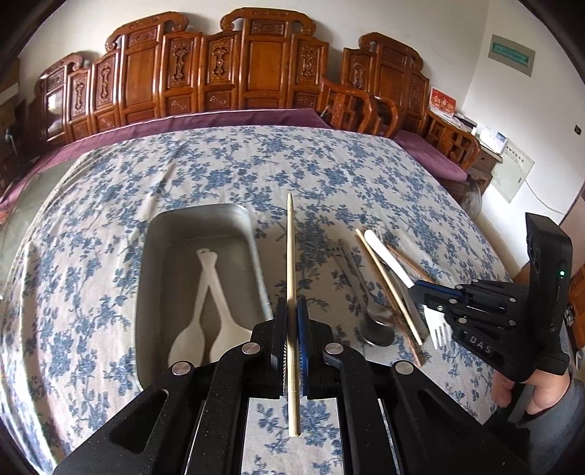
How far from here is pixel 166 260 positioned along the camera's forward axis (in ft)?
0.824

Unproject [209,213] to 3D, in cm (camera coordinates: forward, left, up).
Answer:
(25.9, 10.1, 4.3)

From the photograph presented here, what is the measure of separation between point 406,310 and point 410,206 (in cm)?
25.3

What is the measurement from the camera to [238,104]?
101.1cm

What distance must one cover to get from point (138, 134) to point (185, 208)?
2.976ft

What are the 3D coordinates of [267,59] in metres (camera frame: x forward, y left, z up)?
(0.881, 0.132, 1.011)

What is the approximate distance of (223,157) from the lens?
0.435m

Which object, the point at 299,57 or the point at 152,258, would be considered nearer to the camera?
the point at 152,258

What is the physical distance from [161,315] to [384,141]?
0.780 metres

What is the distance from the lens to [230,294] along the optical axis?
0.790 ft

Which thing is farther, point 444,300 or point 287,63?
point 287,63

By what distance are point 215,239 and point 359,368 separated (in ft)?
0.826

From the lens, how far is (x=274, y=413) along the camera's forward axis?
6.57 inches

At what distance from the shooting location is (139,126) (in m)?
0.817

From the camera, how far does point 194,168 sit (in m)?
0.396

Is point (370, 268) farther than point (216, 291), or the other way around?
point (370, 268)

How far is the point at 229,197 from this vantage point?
0.348m

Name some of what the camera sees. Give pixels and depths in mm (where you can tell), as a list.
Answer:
- pale bamboo chopstick [291,256]
- grey rectangular bin [161,234]: 241 mm
